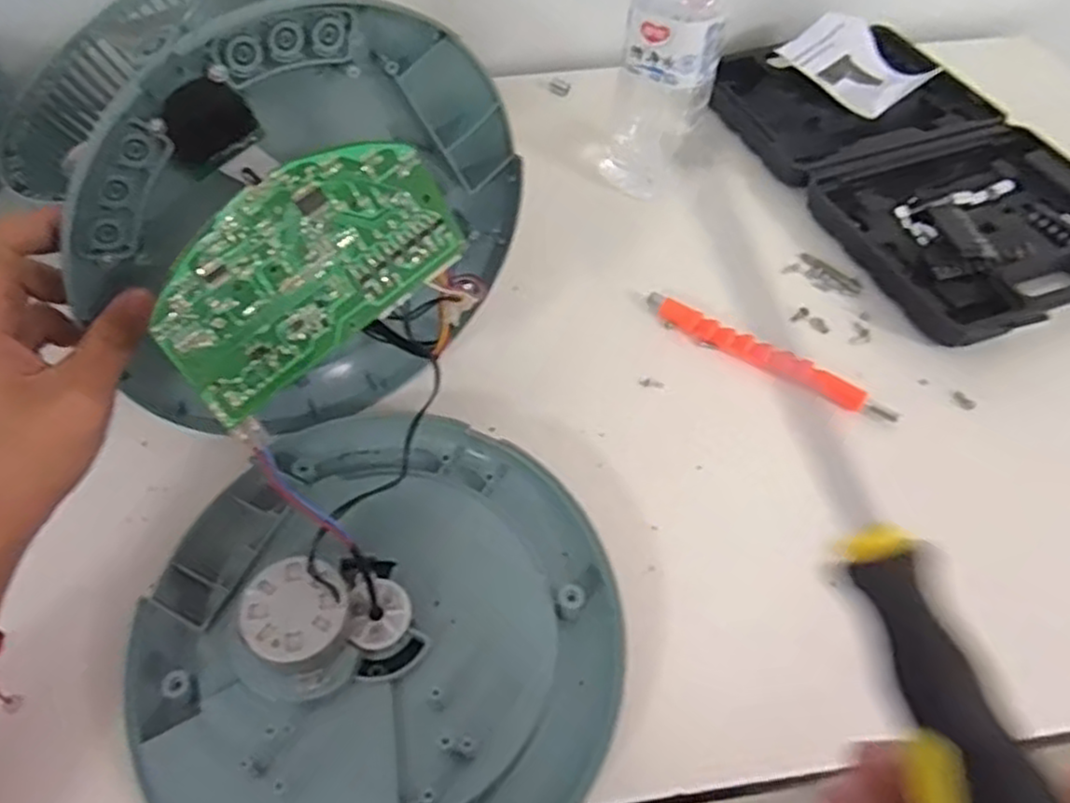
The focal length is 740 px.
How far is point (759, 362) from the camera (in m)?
0.481
